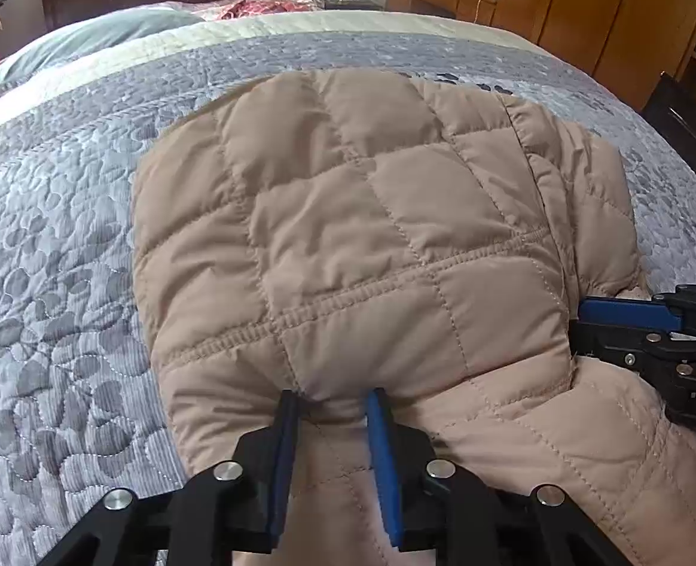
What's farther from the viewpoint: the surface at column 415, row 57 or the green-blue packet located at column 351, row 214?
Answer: No green-blue packet in this image
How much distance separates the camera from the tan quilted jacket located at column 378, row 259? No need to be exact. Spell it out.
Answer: One hundred twenty-six millimetres
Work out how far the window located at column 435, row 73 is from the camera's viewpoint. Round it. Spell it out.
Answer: Not visible
